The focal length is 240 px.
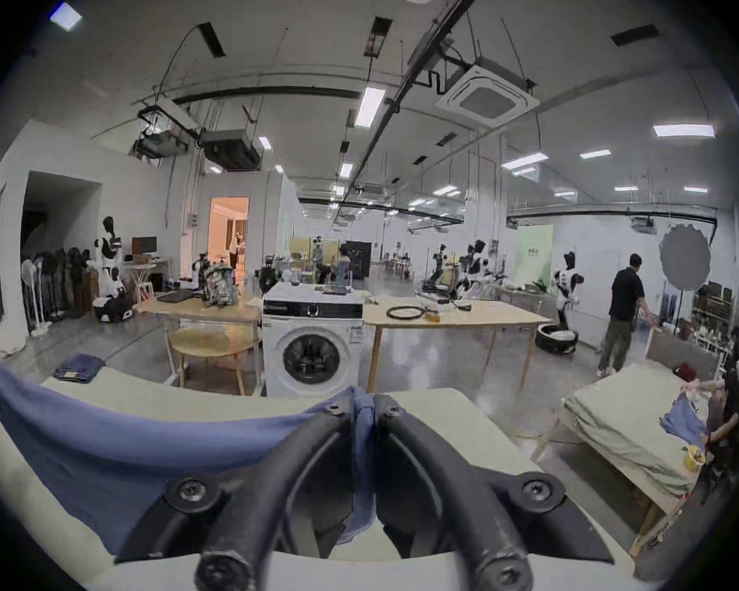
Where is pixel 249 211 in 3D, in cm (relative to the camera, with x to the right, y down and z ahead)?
(-313.2, -218.9, 537.6)

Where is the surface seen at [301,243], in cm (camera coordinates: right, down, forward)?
(-220.4, -168.2, 729.0)

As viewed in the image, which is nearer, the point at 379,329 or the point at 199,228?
the point at 379,329

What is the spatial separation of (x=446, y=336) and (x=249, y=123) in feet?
26.442

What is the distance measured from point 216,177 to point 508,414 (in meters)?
7.515

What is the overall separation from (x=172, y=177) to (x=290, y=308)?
6028mm

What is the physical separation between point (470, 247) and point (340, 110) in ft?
17.169

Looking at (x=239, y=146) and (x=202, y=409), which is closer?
(x=202, y=409)

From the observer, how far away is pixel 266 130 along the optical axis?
6.002 m

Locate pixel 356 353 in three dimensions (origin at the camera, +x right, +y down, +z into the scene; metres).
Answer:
(-0.078, 0.359, 1.412)

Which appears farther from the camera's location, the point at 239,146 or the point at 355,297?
the point at 239,146

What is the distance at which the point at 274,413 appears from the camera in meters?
0.740

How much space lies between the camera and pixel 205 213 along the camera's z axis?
16.566 feet

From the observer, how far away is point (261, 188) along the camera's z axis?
210.07 inches

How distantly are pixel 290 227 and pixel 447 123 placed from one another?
19.245 ft

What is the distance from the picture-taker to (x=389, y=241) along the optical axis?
8004 millimetres

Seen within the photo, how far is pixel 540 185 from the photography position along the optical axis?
19.931 feet

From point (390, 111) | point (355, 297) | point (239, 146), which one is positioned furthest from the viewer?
point (239, 146)

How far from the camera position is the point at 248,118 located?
5.115 metres

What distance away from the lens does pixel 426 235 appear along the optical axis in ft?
25.088

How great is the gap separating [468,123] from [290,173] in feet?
20.902

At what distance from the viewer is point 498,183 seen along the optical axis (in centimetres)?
571.0

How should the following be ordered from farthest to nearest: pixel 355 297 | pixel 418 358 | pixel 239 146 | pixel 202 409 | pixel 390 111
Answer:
pixel 239 146, pixel 390 111, pixel 418 358, pixel 355 297, pixel 202 409
